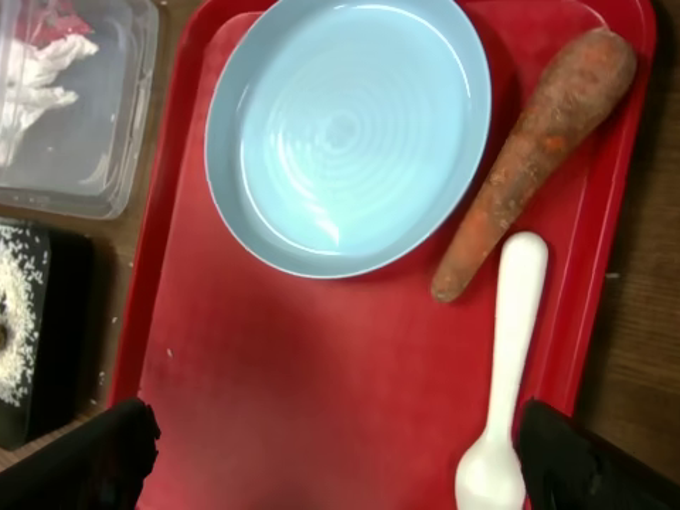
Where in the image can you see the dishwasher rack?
Not in view.
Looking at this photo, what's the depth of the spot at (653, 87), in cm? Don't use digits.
Twenty-two centimetres.
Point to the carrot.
(537, 156)
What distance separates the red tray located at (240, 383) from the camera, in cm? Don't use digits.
Thirty-one centimetres.
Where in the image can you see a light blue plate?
(349, 135)
